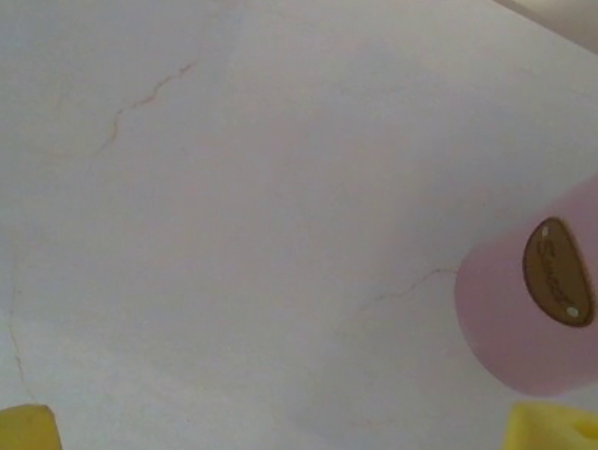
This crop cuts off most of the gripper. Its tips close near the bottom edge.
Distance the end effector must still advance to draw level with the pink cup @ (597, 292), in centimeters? Estimated 17.6 centimeters.
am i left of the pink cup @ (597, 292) Yes
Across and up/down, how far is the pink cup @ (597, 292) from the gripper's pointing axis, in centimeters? It's 15.3 centimeters to the right and 9.0 centimeters down in the gripper's frame.
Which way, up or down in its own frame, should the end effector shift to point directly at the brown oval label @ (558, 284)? You'd move down.
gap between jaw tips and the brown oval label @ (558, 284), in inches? 10.2 inches, roughly.
